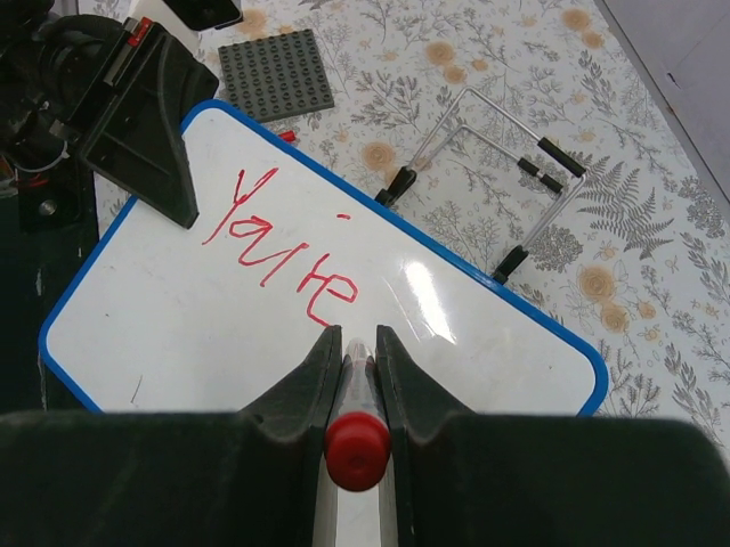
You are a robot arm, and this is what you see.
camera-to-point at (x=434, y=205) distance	52.0 cm
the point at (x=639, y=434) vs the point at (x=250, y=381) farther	The point at (x=250, y=381)
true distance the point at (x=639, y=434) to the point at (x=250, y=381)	24.0 cm
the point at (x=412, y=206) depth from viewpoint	51.9 cm
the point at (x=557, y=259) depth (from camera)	49.8 cm
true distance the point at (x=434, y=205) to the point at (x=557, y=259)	15.0 cm
